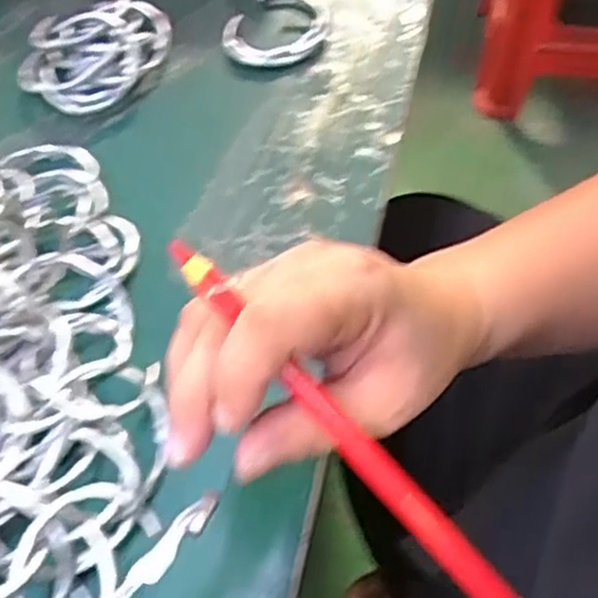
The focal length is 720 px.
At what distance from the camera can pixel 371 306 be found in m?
0.231

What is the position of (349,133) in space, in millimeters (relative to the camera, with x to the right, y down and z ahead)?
(30, -98, 425)

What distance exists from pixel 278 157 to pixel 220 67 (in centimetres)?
8.5

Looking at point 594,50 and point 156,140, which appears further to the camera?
point 594,50

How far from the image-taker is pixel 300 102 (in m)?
0.436

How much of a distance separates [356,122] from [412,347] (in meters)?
0.219

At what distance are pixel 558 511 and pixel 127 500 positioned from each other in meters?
0.166

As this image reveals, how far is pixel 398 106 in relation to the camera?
1.418 feet

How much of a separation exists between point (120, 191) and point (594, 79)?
115.6cm

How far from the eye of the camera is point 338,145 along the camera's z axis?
16.53 inches

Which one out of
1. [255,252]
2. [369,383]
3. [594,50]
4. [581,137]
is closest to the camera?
[369,383]

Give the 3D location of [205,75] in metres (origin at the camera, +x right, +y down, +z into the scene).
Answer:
(-0.059, -0.142, 0.451)

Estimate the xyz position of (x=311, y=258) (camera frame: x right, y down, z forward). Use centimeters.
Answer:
(0.4, -1.4, 24.2)

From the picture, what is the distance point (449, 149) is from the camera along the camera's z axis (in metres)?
1.357

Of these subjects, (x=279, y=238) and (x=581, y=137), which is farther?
(x=581, y=137)

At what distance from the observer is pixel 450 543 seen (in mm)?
242

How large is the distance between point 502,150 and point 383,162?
103.5 centimetres

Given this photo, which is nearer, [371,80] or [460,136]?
[371,80]

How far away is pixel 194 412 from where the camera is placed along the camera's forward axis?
0.772 ft

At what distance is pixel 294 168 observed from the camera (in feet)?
1.342

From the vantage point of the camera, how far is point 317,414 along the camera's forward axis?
237 millimetres

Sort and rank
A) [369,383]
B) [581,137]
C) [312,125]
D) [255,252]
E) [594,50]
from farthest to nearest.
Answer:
1. [581,137]
2. [594,50]
3. [312,125]
4. [255,252]
5. [369,383]

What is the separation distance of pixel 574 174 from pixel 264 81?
3.668ft
